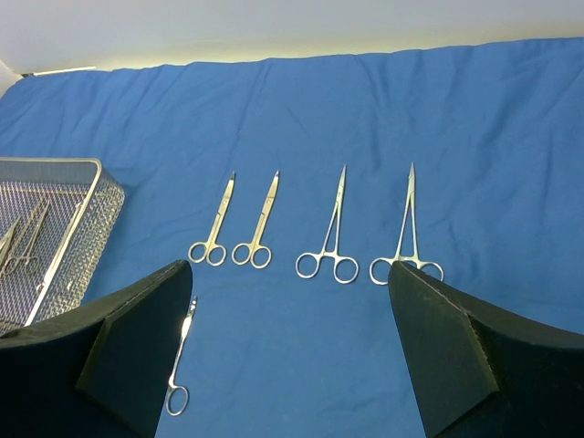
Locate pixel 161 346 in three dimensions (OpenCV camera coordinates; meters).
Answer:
(-0.042, 0.042, 0.116)

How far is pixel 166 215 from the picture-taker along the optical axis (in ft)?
1.64

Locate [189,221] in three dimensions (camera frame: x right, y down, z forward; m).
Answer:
(-0.136, 0.005, 0.486)

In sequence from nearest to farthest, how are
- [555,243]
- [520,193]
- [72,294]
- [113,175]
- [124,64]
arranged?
[555,243] → [520,193] → [72,294] → [113,175] → [124,64]

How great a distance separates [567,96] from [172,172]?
52.6 centimetres

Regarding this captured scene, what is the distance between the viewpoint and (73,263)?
44.6 centimetres

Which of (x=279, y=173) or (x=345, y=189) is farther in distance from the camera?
(x=279, y=173)

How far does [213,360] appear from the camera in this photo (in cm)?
39.1

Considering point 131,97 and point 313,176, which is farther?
point 131,97

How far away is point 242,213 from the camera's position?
471 millimetres

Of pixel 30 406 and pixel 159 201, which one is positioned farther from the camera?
pixel 159 201

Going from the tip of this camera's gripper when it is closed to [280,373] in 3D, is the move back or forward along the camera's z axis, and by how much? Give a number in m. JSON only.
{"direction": "forward", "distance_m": 0.219}

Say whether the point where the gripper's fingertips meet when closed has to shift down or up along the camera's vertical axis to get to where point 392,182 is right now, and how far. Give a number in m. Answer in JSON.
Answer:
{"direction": "up", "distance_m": 0.062}

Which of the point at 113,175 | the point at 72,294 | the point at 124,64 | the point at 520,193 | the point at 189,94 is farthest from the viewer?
the point at 124,64

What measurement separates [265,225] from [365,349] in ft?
0.62

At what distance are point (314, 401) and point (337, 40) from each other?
50.9 centimetres

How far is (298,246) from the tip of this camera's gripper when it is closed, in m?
0.28

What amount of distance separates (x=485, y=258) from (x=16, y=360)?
399 millimetres

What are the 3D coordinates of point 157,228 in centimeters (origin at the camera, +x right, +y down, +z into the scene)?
(-18.3, 1.5, 49.3)

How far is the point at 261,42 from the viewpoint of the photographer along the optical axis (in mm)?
597

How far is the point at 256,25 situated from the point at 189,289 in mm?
538

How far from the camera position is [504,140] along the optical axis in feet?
1.39

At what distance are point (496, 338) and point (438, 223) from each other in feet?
1.16

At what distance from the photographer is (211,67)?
62.3cm

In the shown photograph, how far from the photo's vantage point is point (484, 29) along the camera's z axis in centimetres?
49.8

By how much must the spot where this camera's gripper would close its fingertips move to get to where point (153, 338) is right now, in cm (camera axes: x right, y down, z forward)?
(-3.9, 1.8, -3.9)

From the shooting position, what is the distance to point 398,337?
14.04 inches
